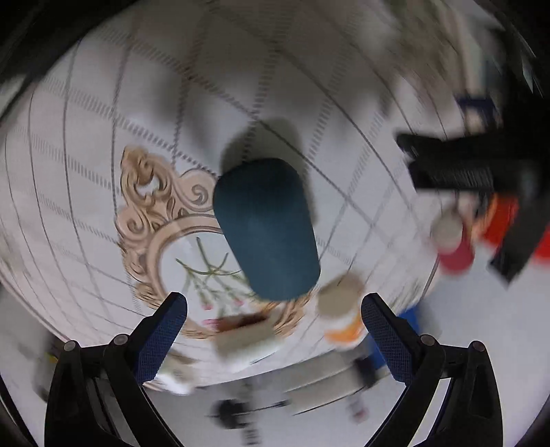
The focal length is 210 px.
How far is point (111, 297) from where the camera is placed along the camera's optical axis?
0.248 metres

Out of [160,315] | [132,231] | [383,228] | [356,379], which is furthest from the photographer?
[356,379]

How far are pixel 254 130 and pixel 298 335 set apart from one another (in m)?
0.415

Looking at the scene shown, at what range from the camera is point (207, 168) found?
18.9cm

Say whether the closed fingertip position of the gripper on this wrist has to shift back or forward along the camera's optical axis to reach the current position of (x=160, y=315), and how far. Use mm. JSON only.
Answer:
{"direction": "back", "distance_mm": 44}

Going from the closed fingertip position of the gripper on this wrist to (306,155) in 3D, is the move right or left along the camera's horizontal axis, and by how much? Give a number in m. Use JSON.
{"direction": "right", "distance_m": 0.033}

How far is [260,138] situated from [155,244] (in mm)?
165

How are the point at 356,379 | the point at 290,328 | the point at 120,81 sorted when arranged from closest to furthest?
the point at 120,81
the point at 290,328
the point at 356,379

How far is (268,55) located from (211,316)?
13.99 inches

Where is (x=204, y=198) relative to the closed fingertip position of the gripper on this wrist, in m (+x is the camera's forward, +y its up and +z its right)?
(0.076, 0.072, -0.071)

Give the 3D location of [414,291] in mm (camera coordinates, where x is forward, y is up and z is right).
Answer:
(495, -165, 406)

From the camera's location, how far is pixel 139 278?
241 mm

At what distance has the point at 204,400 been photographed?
1758mm

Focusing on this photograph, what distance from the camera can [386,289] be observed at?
41.8 centimetres

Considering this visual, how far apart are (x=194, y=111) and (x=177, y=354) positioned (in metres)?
0.461

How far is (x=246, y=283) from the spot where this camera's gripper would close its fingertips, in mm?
169

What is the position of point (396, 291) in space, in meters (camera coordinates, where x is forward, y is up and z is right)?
(0.445, -0.140, 0.301)

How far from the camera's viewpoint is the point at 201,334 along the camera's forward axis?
34.6 centimetres

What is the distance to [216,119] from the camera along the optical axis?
16.4cm

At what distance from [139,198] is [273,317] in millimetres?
290

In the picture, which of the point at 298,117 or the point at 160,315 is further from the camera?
the point at 298,117

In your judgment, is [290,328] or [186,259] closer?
[186,259]

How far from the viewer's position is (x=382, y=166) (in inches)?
9.18

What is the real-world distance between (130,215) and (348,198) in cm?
25.4

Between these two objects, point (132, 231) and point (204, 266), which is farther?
point (204, 266)

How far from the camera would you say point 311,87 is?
16.4 centimetres

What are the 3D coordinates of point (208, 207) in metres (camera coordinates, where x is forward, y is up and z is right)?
(0.212, 0.027, -0.067)
